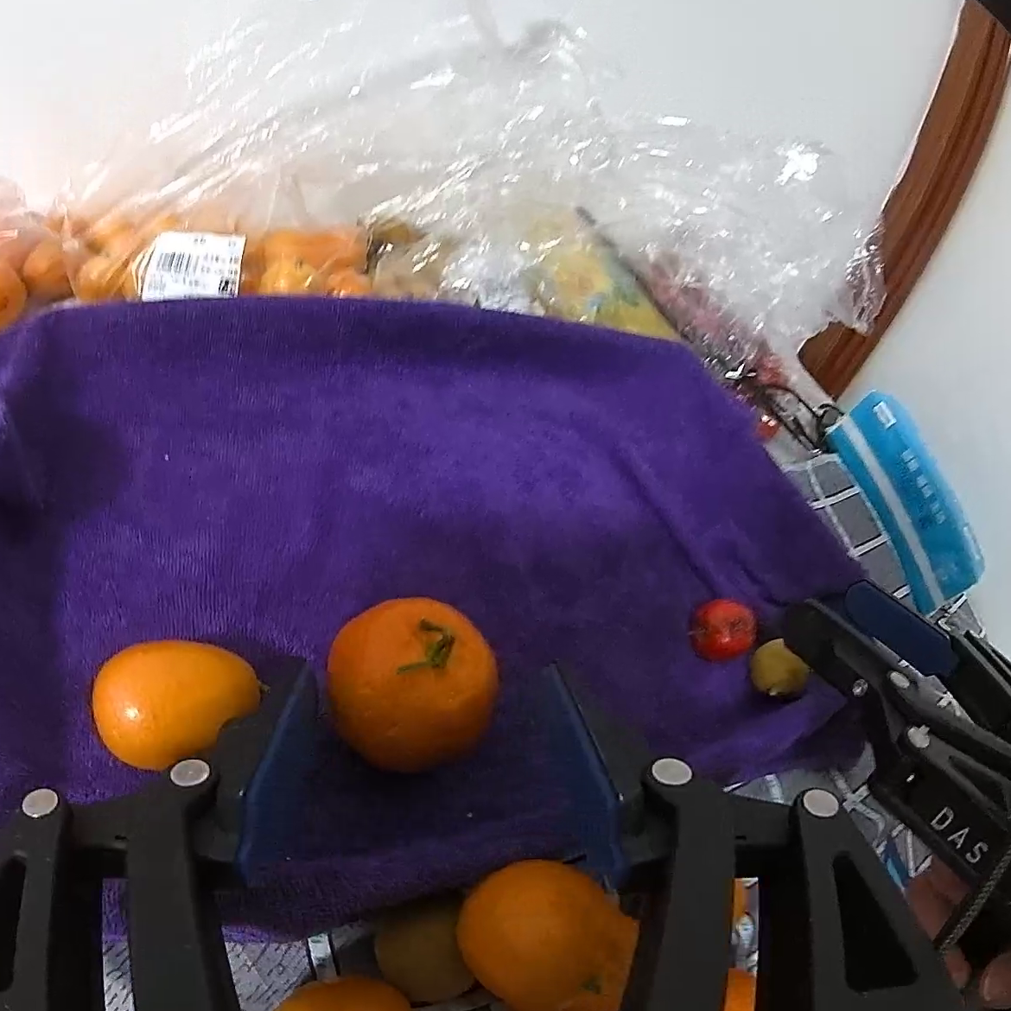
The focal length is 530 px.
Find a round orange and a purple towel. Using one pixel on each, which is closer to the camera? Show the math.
Round orange: at (413, 683), depth ~ 11.5 cm
Purple towel: at (352, 472), depth ~ 19.4 cm
Depths: 11.5 < 19.4
Closer: round orange
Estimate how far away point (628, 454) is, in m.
0.244
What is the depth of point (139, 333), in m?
0.177
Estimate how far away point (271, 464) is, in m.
0.187
